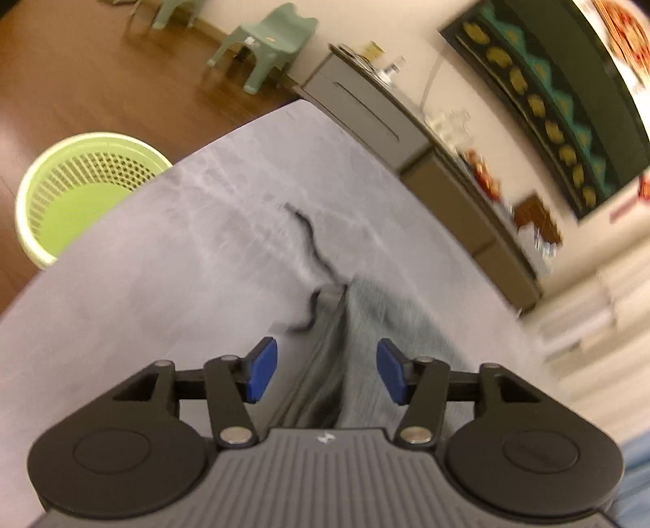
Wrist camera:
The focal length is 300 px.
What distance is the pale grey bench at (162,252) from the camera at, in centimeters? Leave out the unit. 19.1
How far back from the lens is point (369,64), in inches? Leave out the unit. 48.0
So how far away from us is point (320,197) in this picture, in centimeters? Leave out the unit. 34.8
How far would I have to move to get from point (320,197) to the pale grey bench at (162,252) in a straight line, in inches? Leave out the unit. 8.0
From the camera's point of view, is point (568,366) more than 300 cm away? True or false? false
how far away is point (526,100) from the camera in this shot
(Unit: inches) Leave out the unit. 44.1
